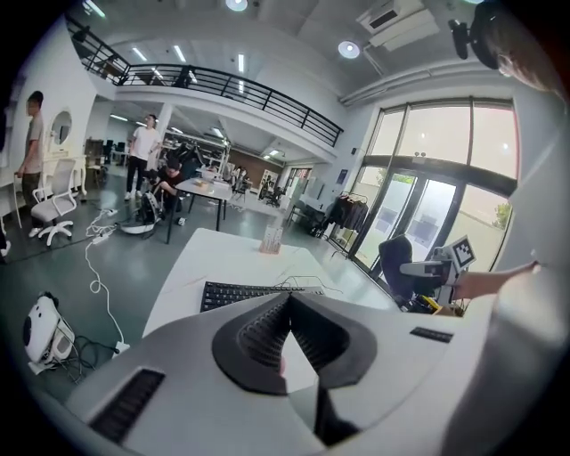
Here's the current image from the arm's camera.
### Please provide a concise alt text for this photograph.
A fisheye view over a gripper's black fingers shows a white table with a keyboard, with people and furniture in the background.

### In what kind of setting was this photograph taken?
It was taken in a spacious indoor workspace with a high ceiling, an upper-level balcony and large glass doors.

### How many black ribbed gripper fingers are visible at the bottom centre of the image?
Two gripper fingers

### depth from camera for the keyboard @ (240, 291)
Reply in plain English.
Close to 0.37 metres.

